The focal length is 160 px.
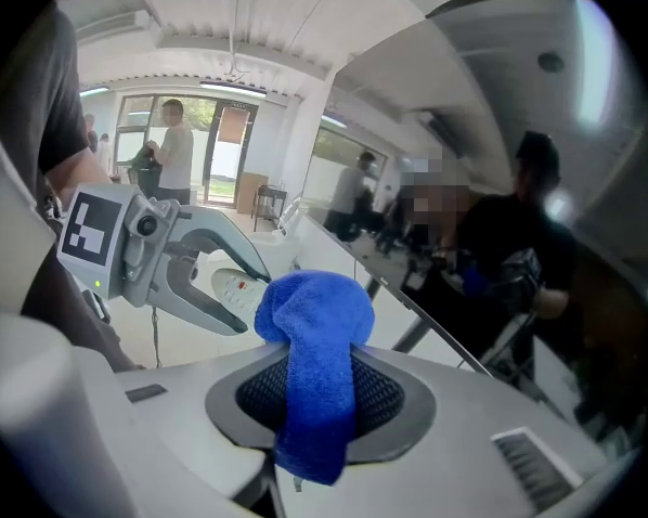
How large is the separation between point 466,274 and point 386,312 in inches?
31.72

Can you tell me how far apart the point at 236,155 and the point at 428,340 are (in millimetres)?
4159

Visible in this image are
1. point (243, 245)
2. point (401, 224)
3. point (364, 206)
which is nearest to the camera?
point (243, 245)

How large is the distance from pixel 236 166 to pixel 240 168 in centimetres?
8.5

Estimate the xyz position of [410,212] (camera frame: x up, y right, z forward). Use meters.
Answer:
(0.082, 0.153, 0.267)

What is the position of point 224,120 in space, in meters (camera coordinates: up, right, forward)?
(2.810, -2.021, 2.463)

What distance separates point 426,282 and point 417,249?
56mm

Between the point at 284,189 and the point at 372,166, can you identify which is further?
the point at 284,189

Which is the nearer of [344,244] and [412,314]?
[344,244]

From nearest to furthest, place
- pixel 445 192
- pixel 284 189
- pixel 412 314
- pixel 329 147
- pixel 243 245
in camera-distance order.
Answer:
pixel 243 245
pixel 445 192
pixel 329 147
pixel 412 314
pixel 284 189

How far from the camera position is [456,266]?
196mm

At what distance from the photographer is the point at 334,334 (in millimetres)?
94

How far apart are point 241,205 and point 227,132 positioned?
5.239 feet

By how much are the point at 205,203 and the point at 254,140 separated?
5.780ft

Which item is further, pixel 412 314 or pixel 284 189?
pixel 284 189

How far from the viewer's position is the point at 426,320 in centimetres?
22.6

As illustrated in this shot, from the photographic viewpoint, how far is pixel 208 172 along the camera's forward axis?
9.550 ft

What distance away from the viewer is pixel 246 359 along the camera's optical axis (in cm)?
7.0

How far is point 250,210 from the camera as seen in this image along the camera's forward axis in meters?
3.472

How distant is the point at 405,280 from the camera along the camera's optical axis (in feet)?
0.887

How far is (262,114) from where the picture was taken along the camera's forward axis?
8.577 feet

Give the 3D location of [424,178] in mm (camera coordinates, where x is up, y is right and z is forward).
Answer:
(139, 170, 238)

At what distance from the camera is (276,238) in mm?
1815
